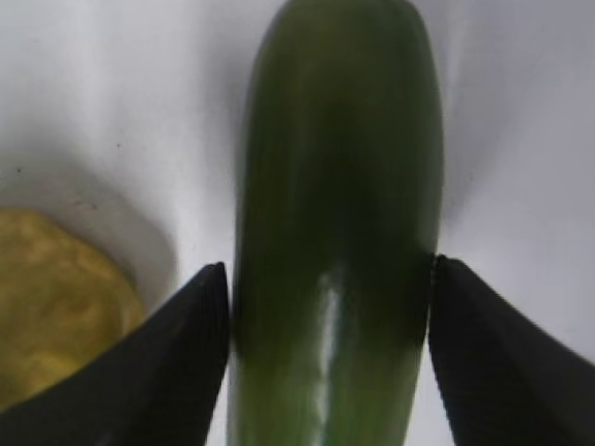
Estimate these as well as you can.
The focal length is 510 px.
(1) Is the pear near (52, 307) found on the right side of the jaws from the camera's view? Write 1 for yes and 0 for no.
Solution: 0
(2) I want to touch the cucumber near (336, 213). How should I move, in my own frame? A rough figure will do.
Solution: Right: 0 cm / up: 3 cm / back: 1 cm
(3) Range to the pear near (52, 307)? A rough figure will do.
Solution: 11 cm
